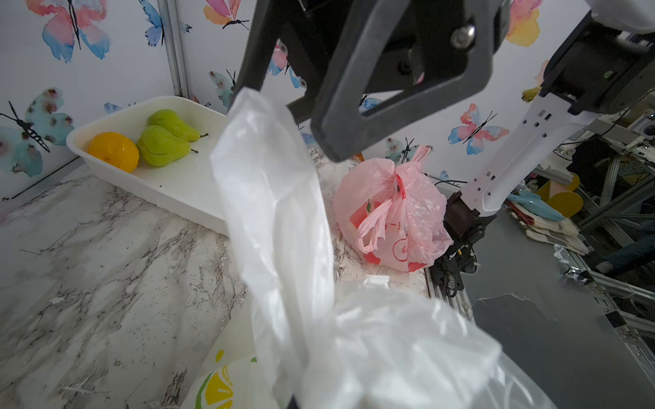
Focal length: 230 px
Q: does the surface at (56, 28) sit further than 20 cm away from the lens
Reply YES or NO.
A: YES
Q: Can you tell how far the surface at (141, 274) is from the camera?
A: 33.8 cm
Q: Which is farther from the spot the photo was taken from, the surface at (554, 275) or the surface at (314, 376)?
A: the surface at (554, 275)
